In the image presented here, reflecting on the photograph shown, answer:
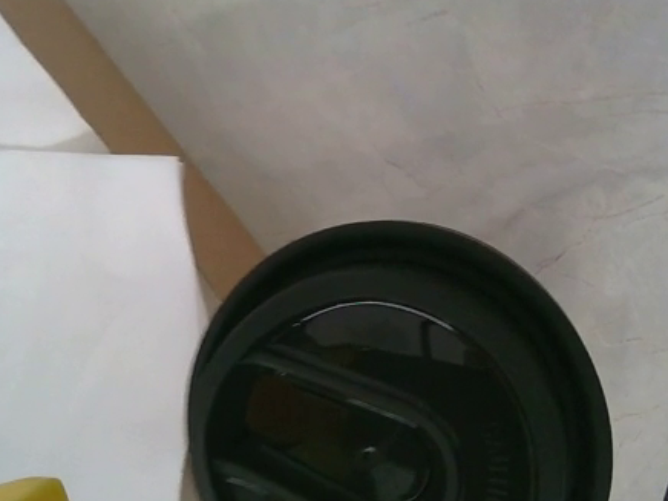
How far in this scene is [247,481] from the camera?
11.7cm

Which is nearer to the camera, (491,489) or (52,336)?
(491,489)

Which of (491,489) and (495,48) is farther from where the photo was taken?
(495,48)

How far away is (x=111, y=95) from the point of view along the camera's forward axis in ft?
0.78

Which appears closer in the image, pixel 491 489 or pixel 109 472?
pixel 491 489

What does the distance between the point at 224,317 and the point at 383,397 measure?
0.126 ft

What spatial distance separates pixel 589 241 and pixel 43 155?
0.663ft

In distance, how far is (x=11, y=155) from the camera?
0.772ft

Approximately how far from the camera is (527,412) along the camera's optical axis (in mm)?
102

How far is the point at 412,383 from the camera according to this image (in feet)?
0.35

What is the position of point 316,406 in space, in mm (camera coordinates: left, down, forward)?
(3, 30, 113)

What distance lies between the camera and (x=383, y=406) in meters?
0.11

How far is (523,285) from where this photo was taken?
10.9cm

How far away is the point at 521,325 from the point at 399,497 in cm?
3.9

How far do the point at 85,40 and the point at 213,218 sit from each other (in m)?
0.10

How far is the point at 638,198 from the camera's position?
0.671 ft

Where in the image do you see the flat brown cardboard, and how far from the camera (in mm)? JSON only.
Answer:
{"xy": [63, 71], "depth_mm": 223}

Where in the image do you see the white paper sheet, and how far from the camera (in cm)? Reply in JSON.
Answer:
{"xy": [17, 340], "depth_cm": 23.1}

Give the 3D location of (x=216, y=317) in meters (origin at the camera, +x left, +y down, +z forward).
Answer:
(0.025, 0.014, 0.128)
